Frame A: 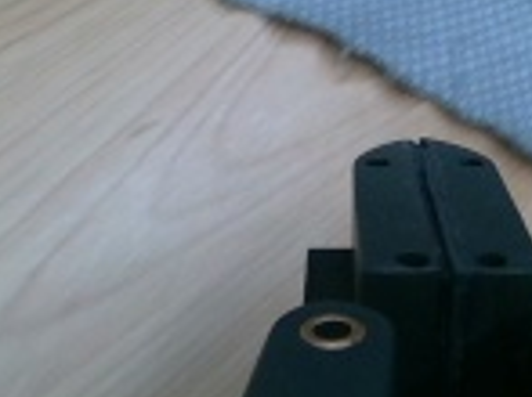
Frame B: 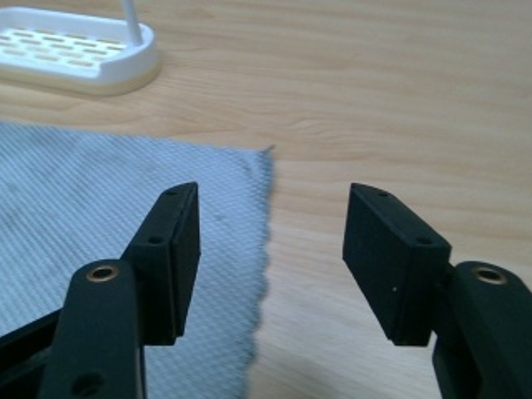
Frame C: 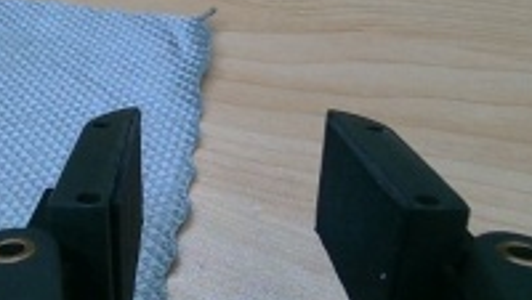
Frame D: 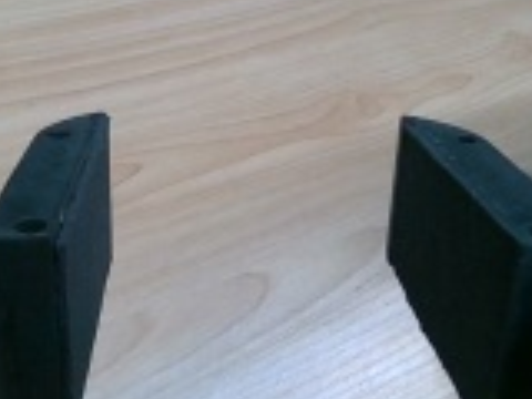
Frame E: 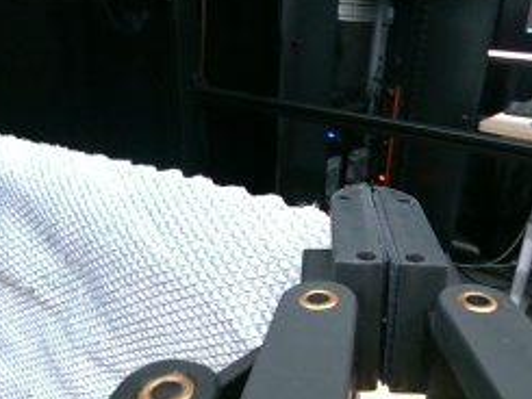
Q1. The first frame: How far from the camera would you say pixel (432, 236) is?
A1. The depth is 84 mm.

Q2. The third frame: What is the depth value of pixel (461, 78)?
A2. That's 196 mm.

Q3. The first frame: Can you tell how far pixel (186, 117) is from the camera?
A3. Close to 151 mm.

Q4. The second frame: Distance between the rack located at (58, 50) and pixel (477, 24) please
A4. They're about 362 mm apart.

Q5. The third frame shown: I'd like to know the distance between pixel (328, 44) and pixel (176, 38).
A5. Estimated: 53 mm.

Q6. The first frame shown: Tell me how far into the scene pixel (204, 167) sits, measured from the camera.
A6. 146 mm.

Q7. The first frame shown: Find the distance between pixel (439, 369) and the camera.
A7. I'd estimate 79 mm.

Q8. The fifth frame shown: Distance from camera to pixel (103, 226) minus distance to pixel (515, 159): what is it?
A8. I'd say -727 mm.

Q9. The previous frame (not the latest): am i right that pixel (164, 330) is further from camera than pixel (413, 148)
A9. Yes

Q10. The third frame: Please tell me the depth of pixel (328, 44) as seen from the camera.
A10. It's 205 mm away.

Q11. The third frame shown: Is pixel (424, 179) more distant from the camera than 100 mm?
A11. No

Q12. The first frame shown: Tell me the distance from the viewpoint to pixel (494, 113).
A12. Roughly 158 mm.

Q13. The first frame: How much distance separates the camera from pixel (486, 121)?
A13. Estimated at 156 mm.

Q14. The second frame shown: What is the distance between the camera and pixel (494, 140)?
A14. Looks like 226 mm.

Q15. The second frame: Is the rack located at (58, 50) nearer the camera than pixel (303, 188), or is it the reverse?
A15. Looks like pixel (303, 188).

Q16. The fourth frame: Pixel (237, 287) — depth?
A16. Looks like 240 mm.

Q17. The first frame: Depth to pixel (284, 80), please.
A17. Maybe 157 mm.

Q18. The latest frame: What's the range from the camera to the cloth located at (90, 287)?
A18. The cloth located at (90, 287) sits about 180 mm away.

